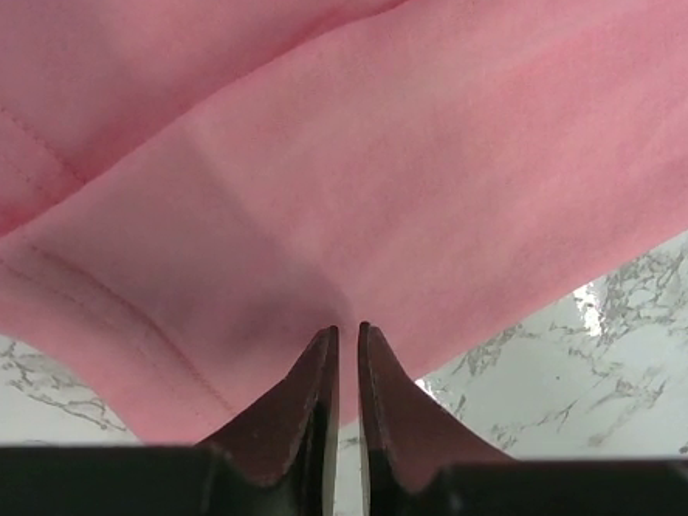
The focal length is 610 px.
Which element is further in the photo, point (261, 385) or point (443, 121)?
point (261, 385)

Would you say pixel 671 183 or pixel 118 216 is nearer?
pixel 118 216

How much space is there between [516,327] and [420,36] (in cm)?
9.9

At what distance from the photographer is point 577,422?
0.728 feet

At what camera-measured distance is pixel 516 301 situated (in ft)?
0.55

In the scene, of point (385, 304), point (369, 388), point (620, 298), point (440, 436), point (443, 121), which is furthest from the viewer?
point (620, 298)

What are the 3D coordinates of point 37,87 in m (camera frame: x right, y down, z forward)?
(-0.055, -0.031, 0.111)

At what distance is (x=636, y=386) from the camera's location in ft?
0.71

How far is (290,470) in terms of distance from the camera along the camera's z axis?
0.07 m

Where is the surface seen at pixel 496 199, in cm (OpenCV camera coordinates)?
(3.7, -1.4, 14.7)

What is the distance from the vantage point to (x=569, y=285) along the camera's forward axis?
0.17m

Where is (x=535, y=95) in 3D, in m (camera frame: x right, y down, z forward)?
(0.042, -0.036, 0.133)

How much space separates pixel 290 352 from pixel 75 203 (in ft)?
0.22

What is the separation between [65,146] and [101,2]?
0.03 meters

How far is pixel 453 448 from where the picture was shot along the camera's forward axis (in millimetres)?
78

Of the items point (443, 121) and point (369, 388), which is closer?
point (369, 388)

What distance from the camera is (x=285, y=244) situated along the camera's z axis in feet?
0.46

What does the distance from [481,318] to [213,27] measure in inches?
4.03

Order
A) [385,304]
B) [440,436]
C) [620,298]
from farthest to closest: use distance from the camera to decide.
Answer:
[620,298] → [385,304] → [440,436]

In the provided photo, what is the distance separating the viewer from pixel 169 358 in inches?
5.92

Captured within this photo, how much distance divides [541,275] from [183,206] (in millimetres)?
96

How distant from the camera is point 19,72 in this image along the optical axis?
10.8cm
